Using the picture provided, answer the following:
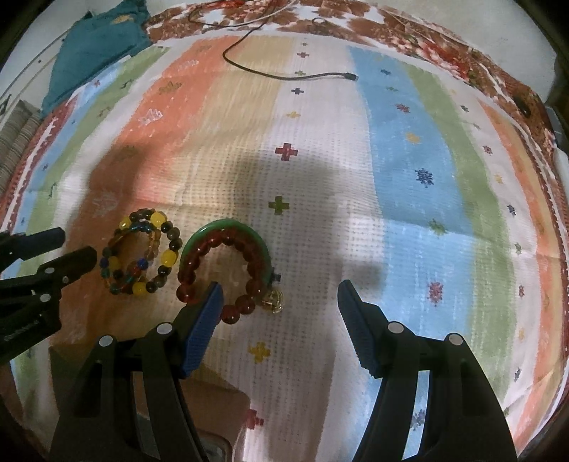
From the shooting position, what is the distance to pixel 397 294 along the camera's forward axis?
148 millimetres

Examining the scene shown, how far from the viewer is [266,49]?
0.278 metres

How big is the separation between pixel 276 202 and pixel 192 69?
0.941ft

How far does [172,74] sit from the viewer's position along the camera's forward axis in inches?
10.02

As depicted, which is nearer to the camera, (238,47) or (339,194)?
(339,194)

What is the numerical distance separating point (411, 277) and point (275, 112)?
211 millimetres

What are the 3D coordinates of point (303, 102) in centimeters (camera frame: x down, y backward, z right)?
(-15.2, -22.3, 2.3)

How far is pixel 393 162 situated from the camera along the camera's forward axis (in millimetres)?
192

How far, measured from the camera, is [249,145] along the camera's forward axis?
196mm

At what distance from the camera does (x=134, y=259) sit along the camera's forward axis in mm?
159

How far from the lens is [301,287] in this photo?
0.502 feet

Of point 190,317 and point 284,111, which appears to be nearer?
point 190,317

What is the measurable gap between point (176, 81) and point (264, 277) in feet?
1.046

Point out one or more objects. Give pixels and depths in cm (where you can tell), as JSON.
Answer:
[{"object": "red bracelet", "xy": [221, 270]}, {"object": "multicoloured beads", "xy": [141, 256], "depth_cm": 16.1}, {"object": "black cable", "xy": [284, 78]}, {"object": "small gold charm", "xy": [272, 300], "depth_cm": 14.9}]

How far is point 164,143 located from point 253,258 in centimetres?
17.0

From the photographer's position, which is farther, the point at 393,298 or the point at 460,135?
the point at 460,135

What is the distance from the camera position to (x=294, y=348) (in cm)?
13.9

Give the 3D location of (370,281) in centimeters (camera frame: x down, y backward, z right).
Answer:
(3.6, -15.1, 6.4)
